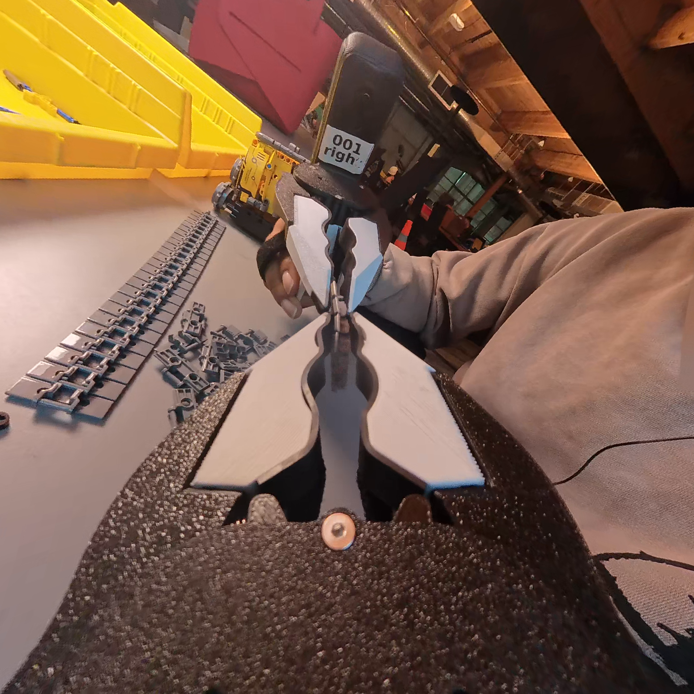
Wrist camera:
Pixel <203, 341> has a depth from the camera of two hundred twenty-two millimetres.
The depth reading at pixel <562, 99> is three thousand two hundred forty-three millimetres.
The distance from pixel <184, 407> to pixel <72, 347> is sixty-eight millimetres.
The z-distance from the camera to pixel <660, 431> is one hundred ninety millimetres.
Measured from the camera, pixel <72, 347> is one hundred sixty-one millimetres away.
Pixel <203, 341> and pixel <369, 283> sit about one hundred thirty-four millimetres from each other.
